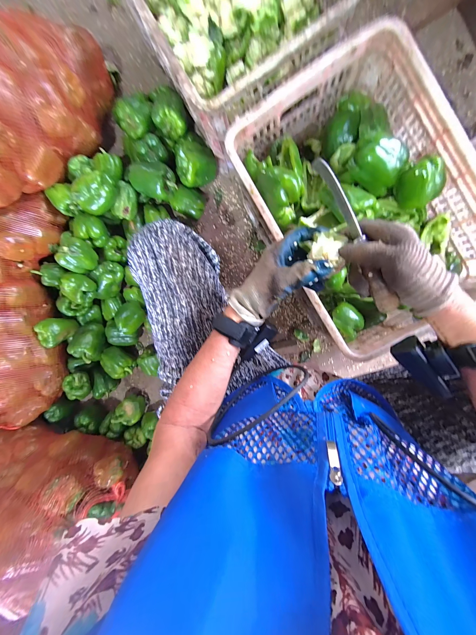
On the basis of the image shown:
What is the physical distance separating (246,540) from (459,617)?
120 mm

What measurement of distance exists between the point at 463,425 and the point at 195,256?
1.459ft

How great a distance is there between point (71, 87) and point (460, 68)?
1.01 metres

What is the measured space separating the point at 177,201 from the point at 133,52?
0.52m

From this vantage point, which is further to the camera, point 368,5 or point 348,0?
point 368,5

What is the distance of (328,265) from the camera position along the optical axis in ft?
0.90

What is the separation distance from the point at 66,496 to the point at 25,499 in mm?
98

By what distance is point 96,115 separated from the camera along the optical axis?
2.207 feet

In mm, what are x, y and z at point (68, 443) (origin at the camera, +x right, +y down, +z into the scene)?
(-515, 382, 713)

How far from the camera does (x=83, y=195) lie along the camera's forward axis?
609 millimetres

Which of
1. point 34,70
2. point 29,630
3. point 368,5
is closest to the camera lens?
point 29,630

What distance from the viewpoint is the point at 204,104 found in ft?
1.51

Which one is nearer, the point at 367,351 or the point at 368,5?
the point at 367,351

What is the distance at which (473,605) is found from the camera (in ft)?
0.43

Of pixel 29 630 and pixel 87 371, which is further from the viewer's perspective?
pixel 87 371

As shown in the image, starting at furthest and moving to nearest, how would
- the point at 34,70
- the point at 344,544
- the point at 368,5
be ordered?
the point at 368,5
the point at 34,70
the point at 344,544

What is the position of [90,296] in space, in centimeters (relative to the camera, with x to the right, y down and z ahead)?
(-42.8, -5.9, 67.8)

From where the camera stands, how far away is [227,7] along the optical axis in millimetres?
483

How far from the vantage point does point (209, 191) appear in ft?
2.42

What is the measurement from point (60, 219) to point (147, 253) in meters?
0.54

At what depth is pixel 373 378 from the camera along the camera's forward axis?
36.8 cm

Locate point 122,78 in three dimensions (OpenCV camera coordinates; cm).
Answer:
(-36.2, -74.9, 73.4)

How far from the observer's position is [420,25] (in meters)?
0.54
